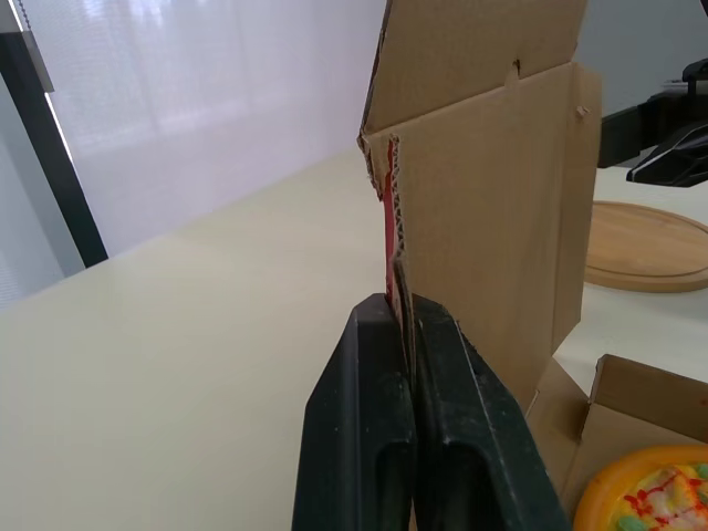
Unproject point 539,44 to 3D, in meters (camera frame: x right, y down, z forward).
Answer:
(0.064, -0.077, 0.150)

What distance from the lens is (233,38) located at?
0.723 m

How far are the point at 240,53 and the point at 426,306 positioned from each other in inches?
30.88

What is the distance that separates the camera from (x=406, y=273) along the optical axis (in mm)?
79

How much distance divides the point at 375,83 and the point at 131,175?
0.687 meters

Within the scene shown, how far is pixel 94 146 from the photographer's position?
614mm

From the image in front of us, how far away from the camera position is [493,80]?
13.2cm

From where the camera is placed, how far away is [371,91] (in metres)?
0.085

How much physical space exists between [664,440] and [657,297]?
0.588ft

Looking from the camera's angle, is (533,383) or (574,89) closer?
(574,89)

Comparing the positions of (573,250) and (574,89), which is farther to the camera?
(573,250)

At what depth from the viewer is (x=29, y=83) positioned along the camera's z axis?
53.9 cm

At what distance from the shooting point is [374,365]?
6.7 centimetres

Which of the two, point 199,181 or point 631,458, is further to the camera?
point 199,181

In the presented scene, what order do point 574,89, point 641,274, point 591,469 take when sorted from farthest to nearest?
point 641,274 → point 591,469 → point 574,89

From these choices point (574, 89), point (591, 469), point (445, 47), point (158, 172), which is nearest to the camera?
point (445, 47)

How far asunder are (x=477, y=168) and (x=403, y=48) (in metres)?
0.055

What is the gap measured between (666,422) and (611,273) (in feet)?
0.592

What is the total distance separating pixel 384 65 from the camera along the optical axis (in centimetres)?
8.4

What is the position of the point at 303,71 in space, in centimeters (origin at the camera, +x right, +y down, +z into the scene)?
(-9.7, -36.8, 81.9)

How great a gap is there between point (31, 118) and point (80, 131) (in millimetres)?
55

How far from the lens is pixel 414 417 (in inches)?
2.37

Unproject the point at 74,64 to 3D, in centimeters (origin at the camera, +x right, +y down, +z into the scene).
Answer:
(-36.8, -26.5, 56.6)
